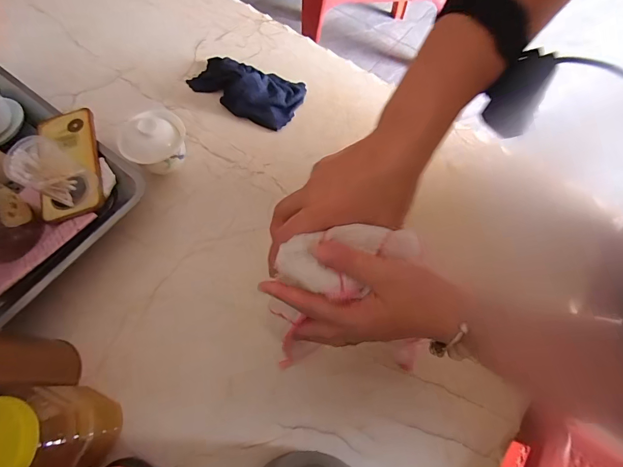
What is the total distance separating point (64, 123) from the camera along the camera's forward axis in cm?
48.0

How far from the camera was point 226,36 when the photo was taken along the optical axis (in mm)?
668

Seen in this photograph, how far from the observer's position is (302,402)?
0.422 m

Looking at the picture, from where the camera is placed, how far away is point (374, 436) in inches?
16.17

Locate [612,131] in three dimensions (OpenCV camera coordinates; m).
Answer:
(0.421, -0.144, 0.511)

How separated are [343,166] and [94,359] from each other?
1.252 feet

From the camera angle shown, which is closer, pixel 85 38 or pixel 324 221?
pixel 324 221

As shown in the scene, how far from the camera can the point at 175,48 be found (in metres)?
0.662

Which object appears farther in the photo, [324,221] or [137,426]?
[137,426]

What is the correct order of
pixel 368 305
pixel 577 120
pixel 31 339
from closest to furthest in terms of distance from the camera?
pixel 368 305, pixel 31 339, pixel 577 120

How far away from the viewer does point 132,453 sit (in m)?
0.392

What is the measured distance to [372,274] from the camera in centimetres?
25.1

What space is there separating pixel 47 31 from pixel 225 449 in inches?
31.28

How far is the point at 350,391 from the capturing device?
0.426 metres

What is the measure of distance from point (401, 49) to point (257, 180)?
44.32 inches

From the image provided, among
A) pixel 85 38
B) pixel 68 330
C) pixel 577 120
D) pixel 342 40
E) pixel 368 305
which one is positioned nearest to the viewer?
pixel 368 305

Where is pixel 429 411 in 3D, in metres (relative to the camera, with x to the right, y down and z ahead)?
(0.136, 0.204, 0.420)

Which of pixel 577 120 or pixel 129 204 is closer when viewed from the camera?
pixel 129 204

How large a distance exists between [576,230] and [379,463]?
43.6 centimetres

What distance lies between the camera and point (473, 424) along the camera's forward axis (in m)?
0.414

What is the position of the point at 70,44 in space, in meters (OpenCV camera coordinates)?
(-0.449, -0.354, 0.644)

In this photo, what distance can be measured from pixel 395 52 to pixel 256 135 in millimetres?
1043

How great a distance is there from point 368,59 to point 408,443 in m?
1.282
